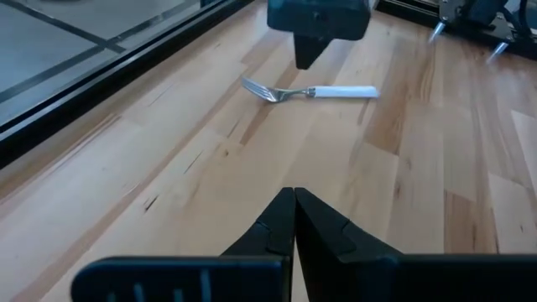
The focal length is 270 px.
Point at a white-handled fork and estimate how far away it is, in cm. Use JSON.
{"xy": [273, 95], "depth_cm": 30.0}
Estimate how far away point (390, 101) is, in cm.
32.7
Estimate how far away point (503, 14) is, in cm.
49.0
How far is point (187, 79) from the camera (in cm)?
29.8
